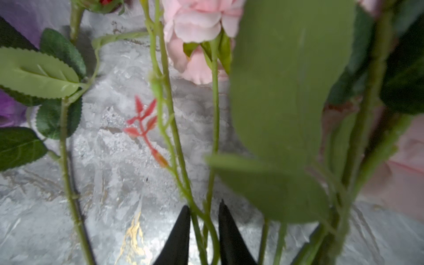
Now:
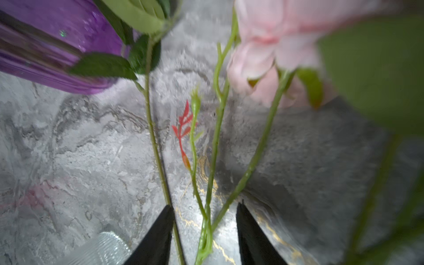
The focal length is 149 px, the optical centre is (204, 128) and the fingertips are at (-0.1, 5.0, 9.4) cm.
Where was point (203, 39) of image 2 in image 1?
[133, 99]
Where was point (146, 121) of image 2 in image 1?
[61, 186]
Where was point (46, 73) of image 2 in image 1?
out of view
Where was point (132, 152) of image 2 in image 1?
[36, 227]
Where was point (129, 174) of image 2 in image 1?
[31, 257]
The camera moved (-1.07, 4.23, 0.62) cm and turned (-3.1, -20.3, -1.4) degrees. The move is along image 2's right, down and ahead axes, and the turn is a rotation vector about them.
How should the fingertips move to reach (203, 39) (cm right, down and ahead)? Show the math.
Match in image 1: (133, 99)
Lens distortion: small
Without the rotation = (133, 99) rotated by (3.1, 20.3, 1.4) degrees = (191, 93)
Disparity in y = 93 - 39 = 54 px
Pixels from centre = 93 - 128 = -35 px
Depth = (focal length · move down - pixels from centre · move ahead) / disparity = (149 · 4.23 - (-35) · 0.62) / 54 = (630.27 - (-21.7)) / 54 = 651.97 / 54 = 12.1 cm
Right of the camera ≈ -0.1 cm
Down from the camera ≈ -6.8 cm
From the fingertips = (right, down, depth) - fingertips = (-0.1, -6.8, 12.1) - (-0.1, 5.0, 9.4) = (0.0, -11.8, 2.7) cm
Between the fingers? no
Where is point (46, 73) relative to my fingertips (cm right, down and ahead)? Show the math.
Match in image 1: out of view, so can't triangulate
Estimated depth ≈ 13.2 cm
Right of the camera ≈ -14.1 cm
Down from the camera ≈ -4.6 cm
From the fingertips = (right, down, depth) - fingertips = (-14.1, -4.6, 13.2) - (-0.1, 5.0, 9.4) = (-14.0, -9.6, 3.8) cm
Between the fingers? no
